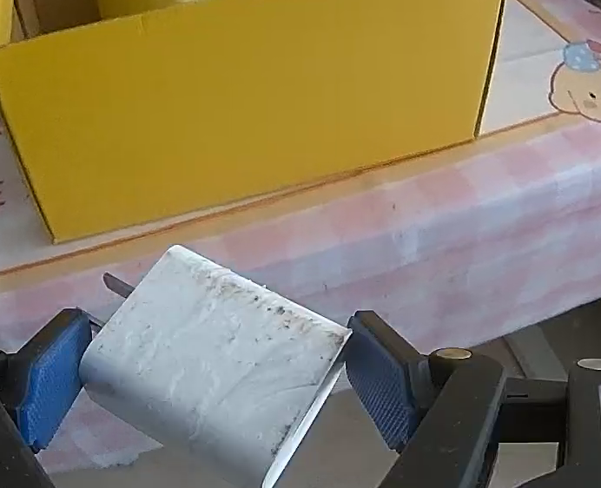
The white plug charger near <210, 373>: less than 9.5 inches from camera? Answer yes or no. yes
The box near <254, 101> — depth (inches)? 10.9 inches
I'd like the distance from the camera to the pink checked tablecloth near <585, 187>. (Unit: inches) 13.7 inches
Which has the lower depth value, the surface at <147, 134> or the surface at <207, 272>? the surface at <207, 272>
